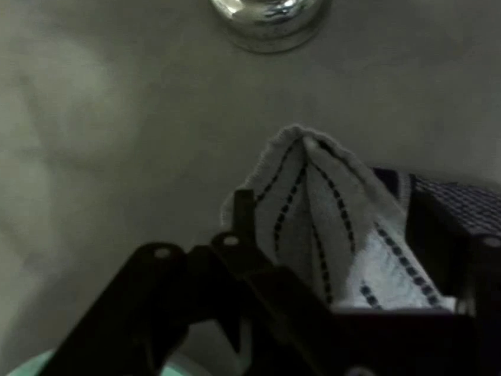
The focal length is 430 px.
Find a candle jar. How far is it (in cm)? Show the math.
Location: (272, 12)
Edges: (211, 2), (329, 2)
Span in pixels = 329 − 211 = 118 px
Real span ≈ 7.2 cm
Distance = focal length × real span ÷ span in pixels = 430 × 7.2 ÷ 118 = 26.2 cm
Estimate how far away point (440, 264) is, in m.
0.137
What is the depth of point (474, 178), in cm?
25.8
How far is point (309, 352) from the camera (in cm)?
7.4
